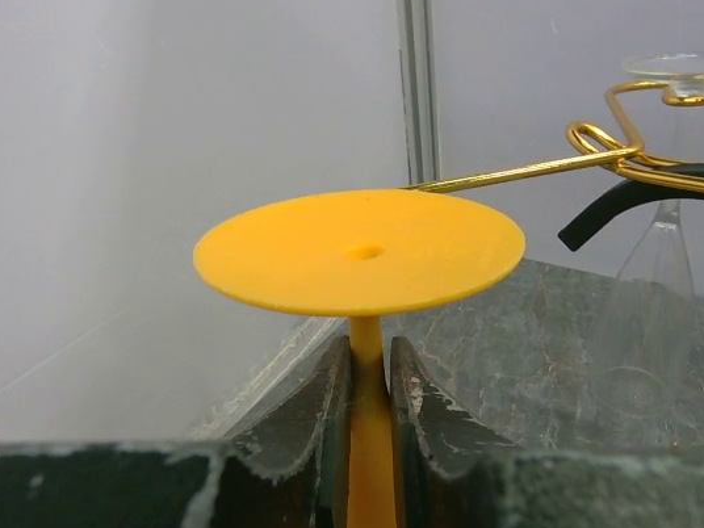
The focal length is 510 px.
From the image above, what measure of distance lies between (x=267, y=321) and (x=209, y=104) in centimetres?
20.5

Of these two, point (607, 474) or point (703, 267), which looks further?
point (703, 267)

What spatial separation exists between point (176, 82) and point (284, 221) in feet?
0.932

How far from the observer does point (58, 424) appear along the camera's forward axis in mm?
340

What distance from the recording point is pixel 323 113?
511mm

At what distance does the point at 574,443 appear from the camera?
38.9 centimetres

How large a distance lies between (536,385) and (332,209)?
1.232ft

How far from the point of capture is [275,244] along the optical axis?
0.118m

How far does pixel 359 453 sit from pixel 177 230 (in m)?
0.308

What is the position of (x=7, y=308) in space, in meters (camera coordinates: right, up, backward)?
(-0.199, -0.026, -0.303)

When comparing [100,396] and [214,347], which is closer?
[100,396]

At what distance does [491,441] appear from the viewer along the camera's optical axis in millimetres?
75

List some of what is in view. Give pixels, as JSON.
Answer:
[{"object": "yellow wine glass", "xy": [359, 250]}]

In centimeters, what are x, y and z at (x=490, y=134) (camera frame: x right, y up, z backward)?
(17.0, 15.8, -62.5)

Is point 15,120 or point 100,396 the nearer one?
point 15,120

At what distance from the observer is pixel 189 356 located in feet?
1.382

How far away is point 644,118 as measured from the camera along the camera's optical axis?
1.694 feet

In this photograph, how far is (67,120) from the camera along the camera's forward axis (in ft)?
1.023
